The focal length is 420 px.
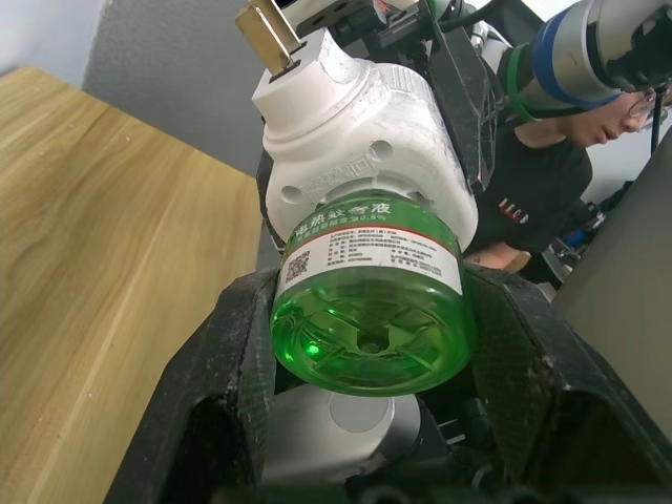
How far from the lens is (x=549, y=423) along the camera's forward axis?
0.061 meters

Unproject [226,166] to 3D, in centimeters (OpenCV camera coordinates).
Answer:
(-13.7, -10.7, 52.1)

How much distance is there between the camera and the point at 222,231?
43.2 centimetres

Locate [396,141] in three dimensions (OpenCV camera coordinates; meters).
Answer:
(0.014, -0.025, 0.094)

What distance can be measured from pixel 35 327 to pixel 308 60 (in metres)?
0.270

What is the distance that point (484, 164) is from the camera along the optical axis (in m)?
0.111

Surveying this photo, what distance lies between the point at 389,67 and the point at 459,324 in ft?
0.222

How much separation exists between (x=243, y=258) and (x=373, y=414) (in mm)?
196

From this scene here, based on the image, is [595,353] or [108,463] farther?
[108,463]

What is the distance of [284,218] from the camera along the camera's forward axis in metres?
0.111

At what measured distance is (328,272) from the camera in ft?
0.254

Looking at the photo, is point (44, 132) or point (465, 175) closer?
point (465, 175)

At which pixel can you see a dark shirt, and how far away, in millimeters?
(552, 183), 868 millimeters

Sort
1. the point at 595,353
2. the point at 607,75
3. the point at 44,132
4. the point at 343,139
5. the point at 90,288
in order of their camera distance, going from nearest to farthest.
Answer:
the point at 595,353, the point at 343,139, the point at 607,75, the point at 90,288, the point at 44,132

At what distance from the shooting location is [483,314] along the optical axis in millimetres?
81

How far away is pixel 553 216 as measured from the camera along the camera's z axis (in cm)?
93.0

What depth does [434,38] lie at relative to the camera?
131 mm

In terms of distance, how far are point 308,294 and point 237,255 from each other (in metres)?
0.356
